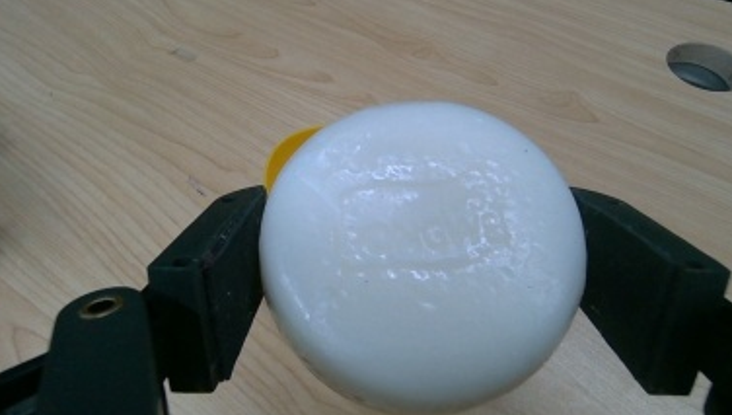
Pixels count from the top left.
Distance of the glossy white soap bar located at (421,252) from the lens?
2.9 inches

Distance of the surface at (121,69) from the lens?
12.2 inches

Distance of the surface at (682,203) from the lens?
8.9 inches

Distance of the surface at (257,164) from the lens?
10.1 inches

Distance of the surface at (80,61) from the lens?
12.6 inches

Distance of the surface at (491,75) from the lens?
11.3 inches

